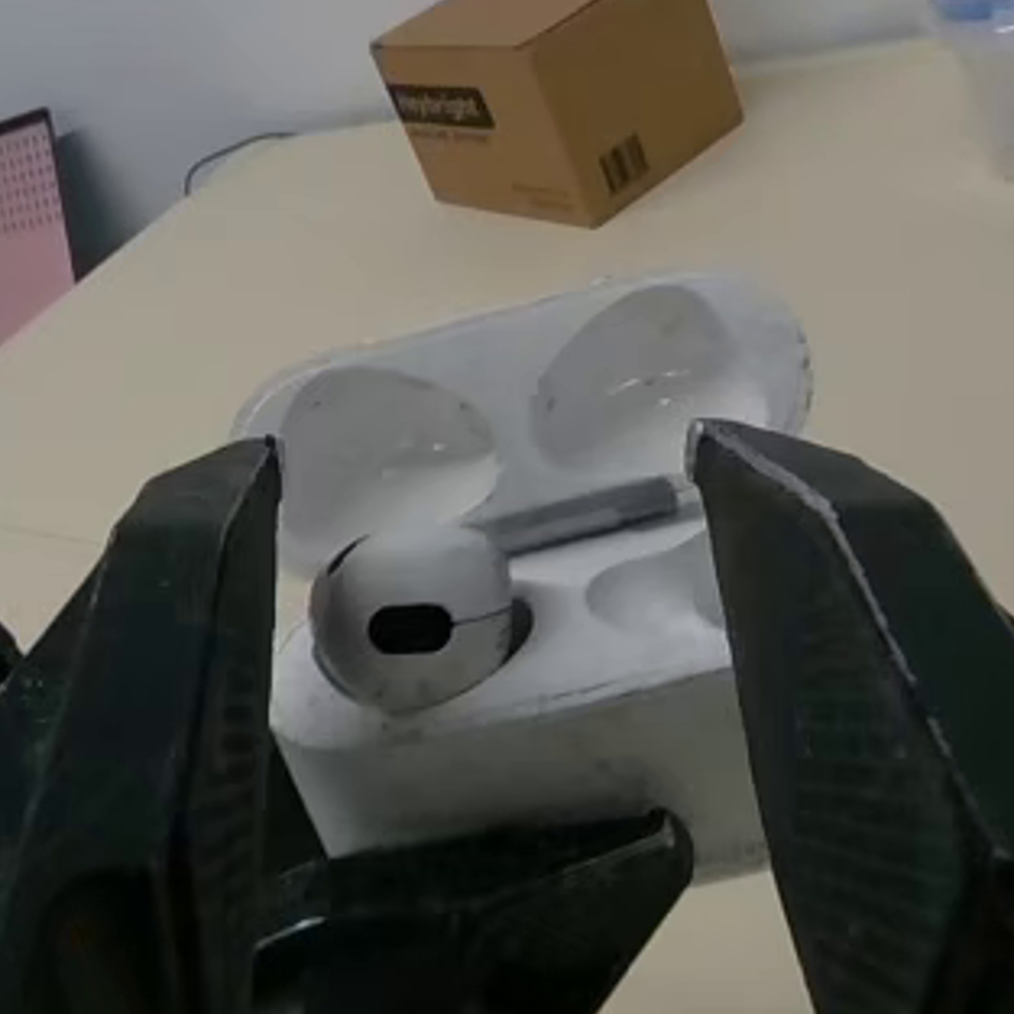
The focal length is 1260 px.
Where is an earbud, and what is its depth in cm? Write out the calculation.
Location: (416, 617)
Opposite edges: (314, 649), (511, 584)
Size in the image = sqrt((511 - 314)^2 + (649 - 584)^2) = 207 px
Actual size ≈ 1.7 cm
Depth = focal length * actual size / size in the image = 1260 * 1.7 / 207 = 10.3 cm
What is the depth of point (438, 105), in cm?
61.1
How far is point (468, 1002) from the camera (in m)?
0.102
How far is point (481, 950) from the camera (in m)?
0.101
